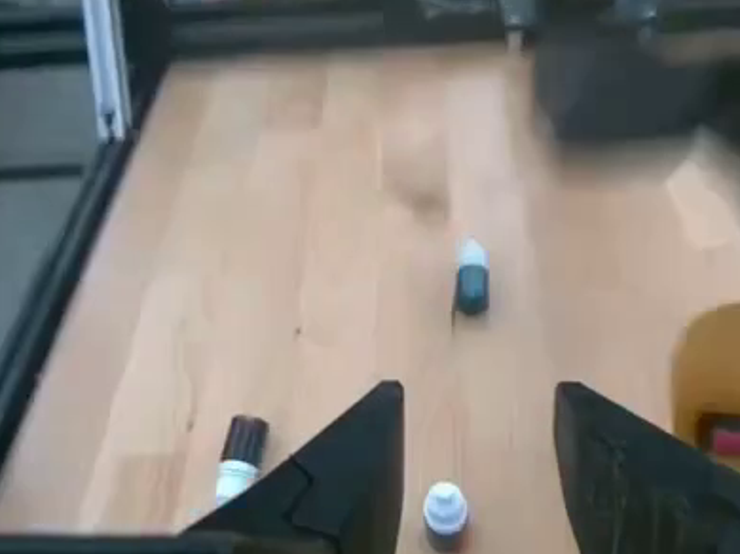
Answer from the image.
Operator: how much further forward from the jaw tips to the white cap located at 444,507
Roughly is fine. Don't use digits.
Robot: One hundred seven millimetres.
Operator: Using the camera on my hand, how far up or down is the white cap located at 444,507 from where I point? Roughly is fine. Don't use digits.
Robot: Ninety-nine millimetres down.
